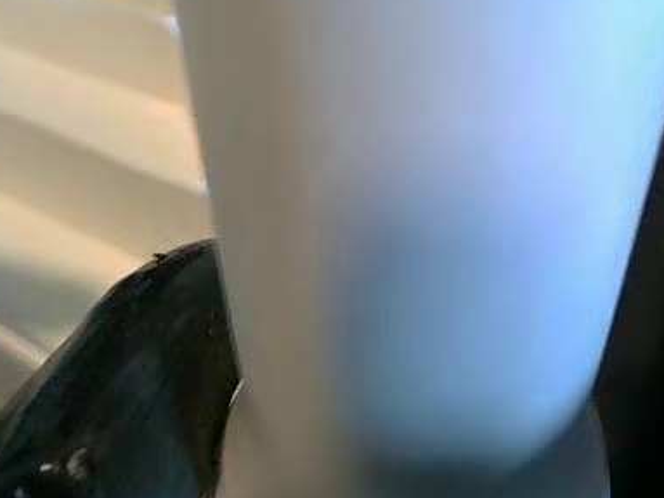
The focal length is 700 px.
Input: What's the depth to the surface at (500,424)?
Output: 62 millimeters
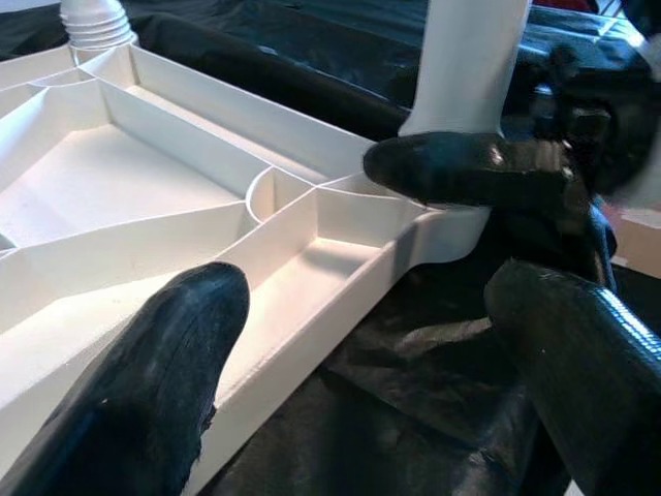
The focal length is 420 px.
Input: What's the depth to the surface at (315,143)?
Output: 257 millimeters
